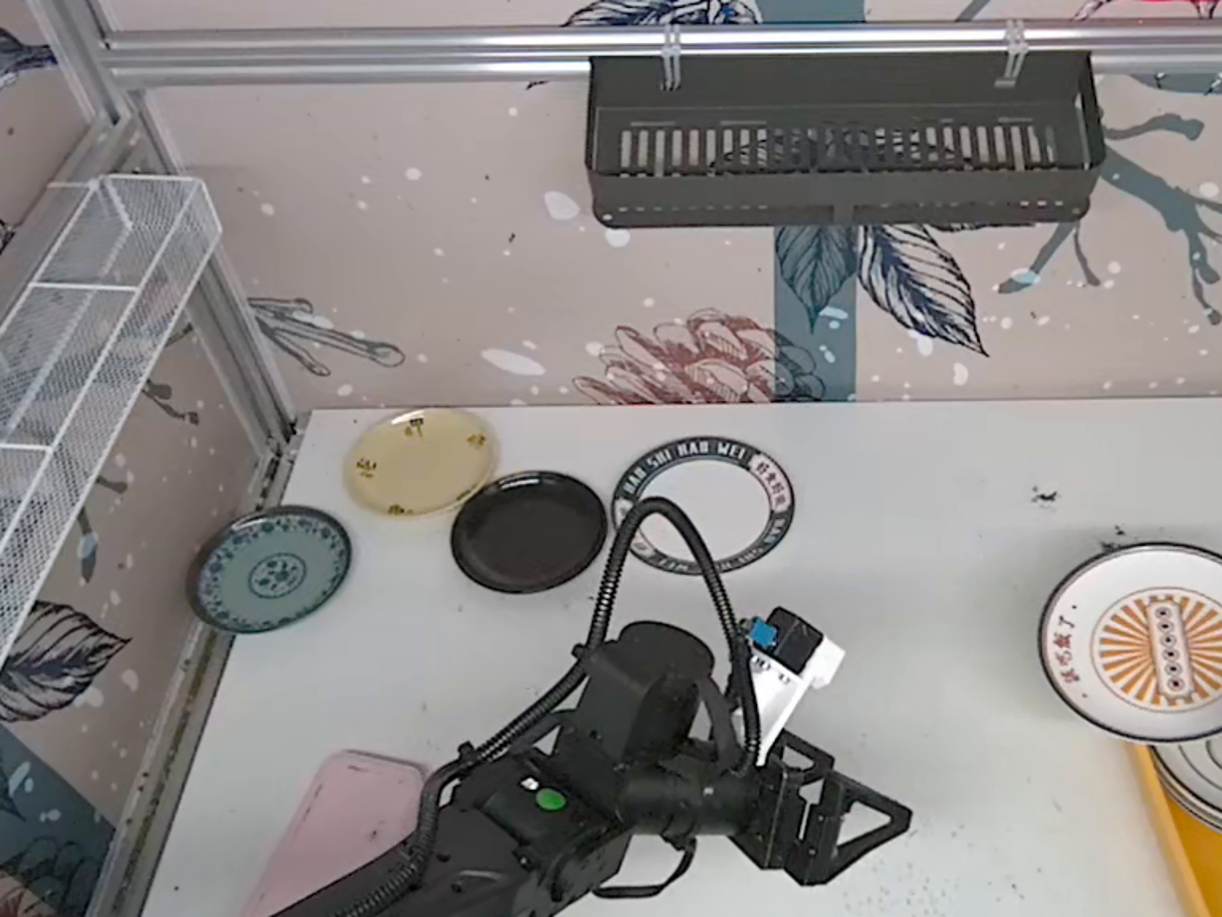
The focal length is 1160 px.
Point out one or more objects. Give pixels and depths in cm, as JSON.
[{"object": "far green lettered rim plate", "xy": [770, 478], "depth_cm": 115.9}, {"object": "black small plate", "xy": [533, 530], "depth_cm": 110.1}, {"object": "yellow small plate", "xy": [443, 459], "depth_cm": 118.5}, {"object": "black hanging wire basket", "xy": [1014, 137], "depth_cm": 95.0}]
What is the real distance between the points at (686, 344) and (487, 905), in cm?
75.7
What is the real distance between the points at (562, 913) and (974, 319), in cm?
78.6
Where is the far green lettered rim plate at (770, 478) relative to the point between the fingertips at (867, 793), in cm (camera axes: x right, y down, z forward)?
-6.4, -22.1, 38.9
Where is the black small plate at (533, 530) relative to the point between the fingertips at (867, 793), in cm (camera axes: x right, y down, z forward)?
-29.0, -17.0, 33.2
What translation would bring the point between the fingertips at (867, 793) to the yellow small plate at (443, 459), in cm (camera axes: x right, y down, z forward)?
-40.0, -24.2, 41.6
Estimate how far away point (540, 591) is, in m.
1.080
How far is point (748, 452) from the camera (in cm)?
117.9
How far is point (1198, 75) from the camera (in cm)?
99.1
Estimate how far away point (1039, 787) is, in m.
0.959
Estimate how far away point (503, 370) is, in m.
1.226
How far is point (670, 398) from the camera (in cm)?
126.3
